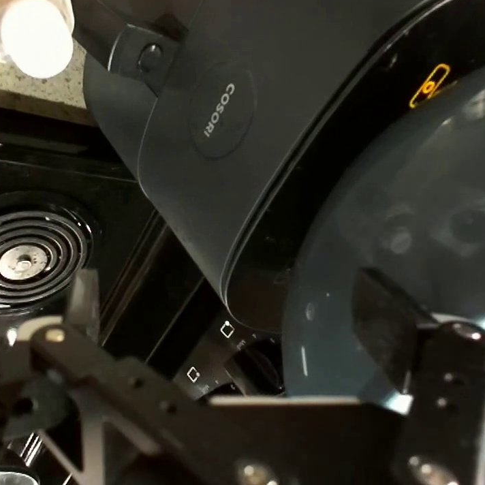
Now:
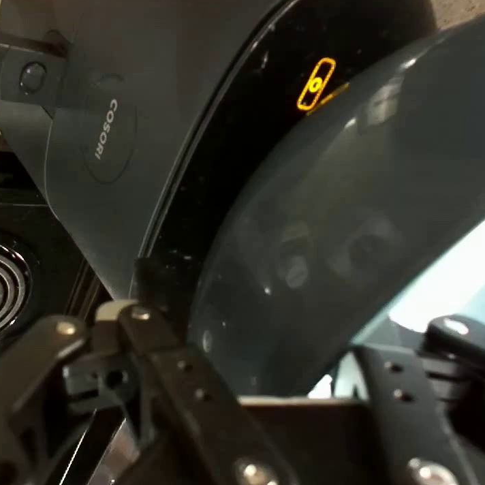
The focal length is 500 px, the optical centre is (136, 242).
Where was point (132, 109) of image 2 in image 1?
[254, 93]
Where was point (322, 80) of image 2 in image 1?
[435, 83]
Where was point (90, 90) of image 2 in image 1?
[208, 73]
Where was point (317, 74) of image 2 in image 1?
[432, 78]
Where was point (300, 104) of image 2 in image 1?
[412, 103]
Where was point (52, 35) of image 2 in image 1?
[167, 20]
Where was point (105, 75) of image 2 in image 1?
[226, 61]
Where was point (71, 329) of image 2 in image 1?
on the gripper
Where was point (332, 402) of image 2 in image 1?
on the gripper
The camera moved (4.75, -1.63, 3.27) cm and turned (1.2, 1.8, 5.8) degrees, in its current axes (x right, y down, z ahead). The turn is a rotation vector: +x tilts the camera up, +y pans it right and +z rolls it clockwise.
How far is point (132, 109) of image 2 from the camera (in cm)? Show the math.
In image 1: (254, 93)
Lens distortion: small
Corrected for the turn = (254, 93) rotated by (-1.2, -1.8, -5.8) degrees = (222, 95)
Shift in x = 222 - 132 = 90 px
Pixels from centre = 222 - 136 = 86 px
Depth = (focal length * move right - pixels from centre * move ahead) / shift = (500 * 4.75 - 86 * 3.27) / 90 = (2375 - 281.22) / 90 = 2093.78 / 90 = 23.3 cm
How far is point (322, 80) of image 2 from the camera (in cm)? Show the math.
In image 1: (435, 83)
Lens distortion: small
Corrected for the turn = (435, 83) rotated by (-1.2, -1.8, -5.8) degrees = (396, 69)
Shift in x = 396 - 322 = 74 px
Pixels from centre = 396 - 136 = 260 px
Depth = (focal length * move right - pixels from centre * move ahead) / shift = (500 * 4.75 - 260 * 3.27) / 74 = (2375 - 850.2) / 74 = 1524.8 / 74 = 20.6 cm
